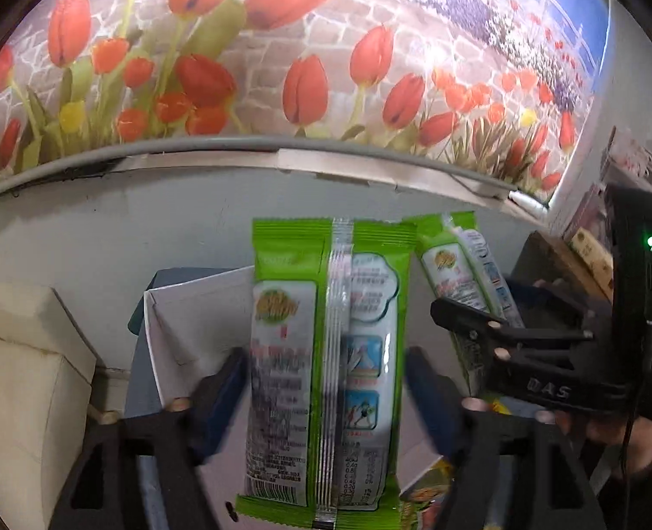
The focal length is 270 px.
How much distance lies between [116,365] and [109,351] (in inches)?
3.64

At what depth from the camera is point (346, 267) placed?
10.6 centimetres

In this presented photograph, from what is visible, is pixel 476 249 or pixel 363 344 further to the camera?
pixel 476 249

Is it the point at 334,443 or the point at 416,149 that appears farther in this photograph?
the point at 416,149

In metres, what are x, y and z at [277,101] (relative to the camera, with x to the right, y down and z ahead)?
(-0.062, -0.210, 0.291)

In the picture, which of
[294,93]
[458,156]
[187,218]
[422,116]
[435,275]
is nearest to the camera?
[435,275]

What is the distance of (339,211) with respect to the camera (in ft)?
1.438

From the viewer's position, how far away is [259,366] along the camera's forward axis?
9.7 cm

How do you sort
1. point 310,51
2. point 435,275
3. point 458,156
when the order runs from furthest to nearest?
1. point 458,156
2. point 310,51
3. point 435,275

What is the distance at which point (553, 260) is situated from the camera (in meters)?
0.497

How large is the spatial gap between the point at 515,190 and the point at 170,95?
707 mm

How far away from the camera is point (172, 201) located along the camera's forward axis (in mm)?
364

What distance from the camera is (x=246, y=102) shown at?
280 millimetres

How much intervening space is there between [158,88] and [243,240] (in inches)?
11.15

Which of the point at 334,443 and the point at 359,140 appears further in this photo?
the point at 359,140

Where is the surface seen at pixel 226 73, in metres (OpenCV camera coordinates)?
(-0.120, -0.234, 0.246)

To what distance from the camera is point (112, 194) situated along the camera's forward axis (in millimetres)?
322

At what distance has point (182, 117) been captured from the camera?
26.6 centimetres

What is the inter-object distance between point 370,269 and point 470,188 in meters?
0.570

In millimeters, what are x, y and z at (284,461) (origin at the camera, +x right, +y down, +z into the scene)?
(-16, 76, 83)

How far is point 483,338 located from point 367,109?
332 mm

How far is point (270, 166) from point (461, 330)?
1.130 ft

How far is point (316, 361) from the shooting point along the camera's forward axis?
0.315 feet
